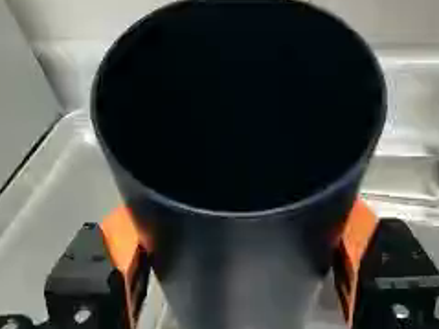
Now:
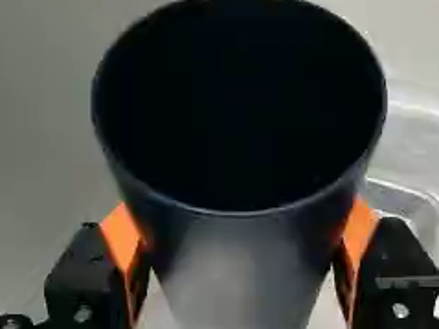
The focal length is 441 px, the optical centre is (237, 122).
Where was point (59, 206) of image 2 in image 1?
out of view
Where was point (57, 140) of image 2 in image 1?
out of view
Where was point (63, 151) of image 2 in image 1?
out of view
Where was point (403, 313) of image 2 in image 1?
on the gripper
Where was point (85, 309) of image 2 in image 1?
on the gripper
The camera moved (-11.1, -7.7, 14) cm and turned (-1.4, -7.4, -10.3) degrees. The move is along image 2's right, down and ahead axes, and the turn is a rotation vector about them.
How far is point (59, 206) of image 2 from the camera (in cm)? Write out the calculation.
In image 1: out of view, so can't triangulate
Estimated depth ≈ 27.7 cm
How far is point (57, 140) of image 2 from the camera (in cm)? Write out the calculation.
In image 1: out of view, so can't triangulate
Estimated depth ≈ 26.2 cm
